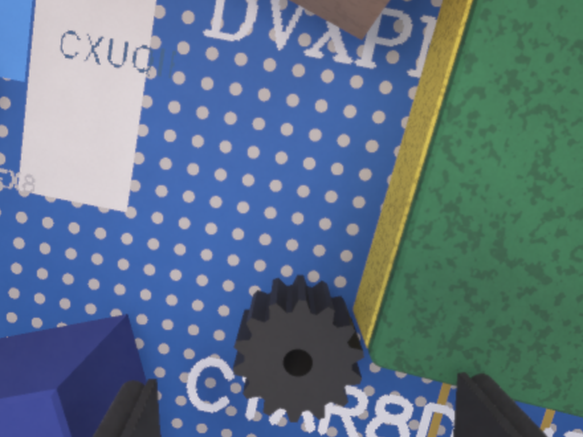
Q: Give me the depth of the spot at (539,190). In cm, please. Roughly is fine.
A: 10 cm
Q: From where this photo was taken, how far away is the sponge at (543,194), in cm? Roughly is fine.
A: 10 cm
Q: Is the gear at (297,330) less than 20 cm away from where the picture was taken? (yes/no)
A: yes
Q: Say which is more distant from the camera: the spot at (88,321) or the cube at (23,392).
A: the spot at (88,321)
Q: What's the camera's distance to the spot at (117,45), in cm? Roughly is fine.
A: 13 cm
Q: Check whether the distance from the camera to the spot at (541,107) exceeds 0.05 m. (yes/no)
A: yes
